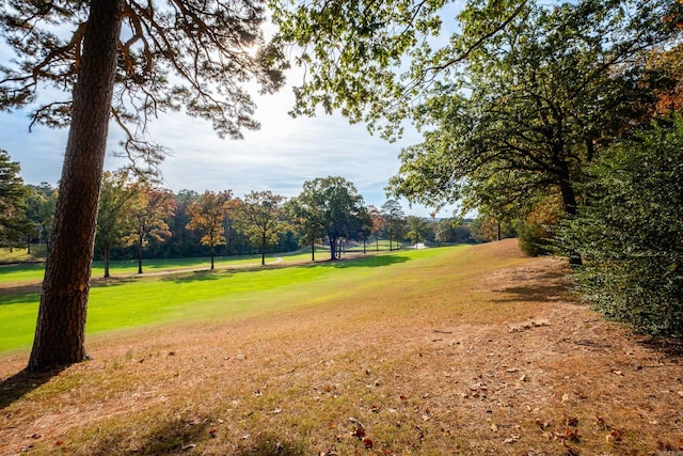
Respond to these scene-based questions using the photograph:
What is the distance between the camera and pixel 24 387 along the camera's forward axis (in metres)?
5.06

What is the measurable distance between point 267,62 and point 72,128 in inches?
166

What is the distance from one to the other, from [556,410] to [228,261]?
6463cm

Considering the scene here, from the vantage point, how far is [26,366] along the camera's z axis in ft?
20.3

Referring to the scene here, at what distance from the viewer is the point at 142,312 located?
15.6 meters

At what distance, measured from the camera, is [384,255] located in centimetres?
5197

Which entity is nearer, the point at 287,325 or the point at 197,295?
the point at 287,325

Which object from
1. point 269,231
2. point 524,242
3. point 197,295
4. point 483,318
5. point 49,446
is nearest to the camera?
point 49,446

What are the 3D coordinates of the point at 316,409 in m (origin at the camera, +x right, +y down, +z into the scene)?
(-0.33, 2.40, 4.05)

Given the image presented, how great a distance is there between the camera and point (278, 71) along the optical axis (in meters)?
8.92

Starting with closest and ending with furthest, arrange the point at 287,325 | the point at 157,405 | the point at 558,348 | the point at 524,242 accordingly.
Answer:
1. the point at 157,405
2. the point at 558,348
3. the point at 287,325
4. the point at 524,242

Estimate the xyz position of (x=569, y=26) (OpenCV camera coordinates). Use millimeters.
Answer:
(7683, -6802, 10297)

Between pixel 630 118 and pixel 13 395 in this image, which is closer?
pixel 13 395

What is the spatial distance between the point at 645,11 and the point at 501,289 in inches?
427

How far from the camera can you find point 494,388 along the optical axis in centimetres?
438

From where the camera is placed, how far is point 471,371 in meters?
5.04

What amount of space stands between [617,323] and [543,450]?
16.1 feet

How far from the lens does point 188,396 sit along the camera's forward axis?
4668mm

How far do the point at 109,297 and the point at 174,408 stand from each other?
68.4 ft

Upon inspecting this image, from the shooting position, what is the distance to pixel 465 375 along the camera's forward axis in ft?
16.0

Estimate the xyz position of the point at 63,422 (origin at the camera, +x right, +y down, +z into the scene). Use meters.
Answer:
(-3.69, 2.58, 4.05)

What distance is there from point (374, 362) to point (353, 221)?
180ft
